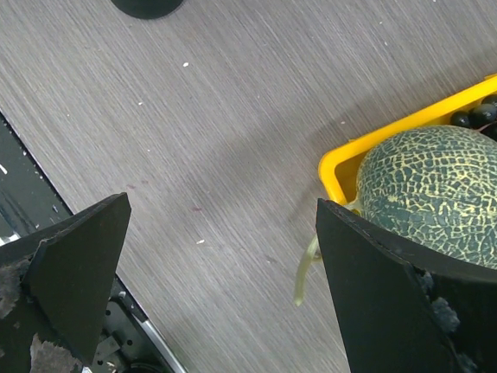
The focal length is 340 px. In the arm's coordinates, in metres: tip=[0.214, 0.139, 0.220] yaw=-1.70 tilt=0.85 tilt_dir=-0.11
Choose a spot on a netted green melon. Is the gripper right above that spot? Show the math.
Netted green melon: pixel (430, 182)
Going straight down, the gripper lands at: (228, 177)
Error right in the image: about 0.130 m
Error up in the image: about 0.007 m
Image right, in the arm's axes = (cos(yaw), sin(yaw)) = (cos(-1.70), sin(-1.70)) = (-0.129, -0.992)
Image up, in the arm's axes = (-sin(yaw), cos(yaw)) = (0.992, -0.129)
Move = error right * image right + error up * image up = 0.130 * (-0.129, -0.992) + 0.007 * (0.992, -0.129) = (-0.010, -0.130) m
Target = tip + move = (0.214, 0.139) + (-0.010, -0.130) = (0.204, 0.009) m
Distance to move = sqrt((-0.010)^2 + (-0.130)^2) = 0.130 m
Lined up (within 0.02 m)? 0.130 >= 0.02, so no
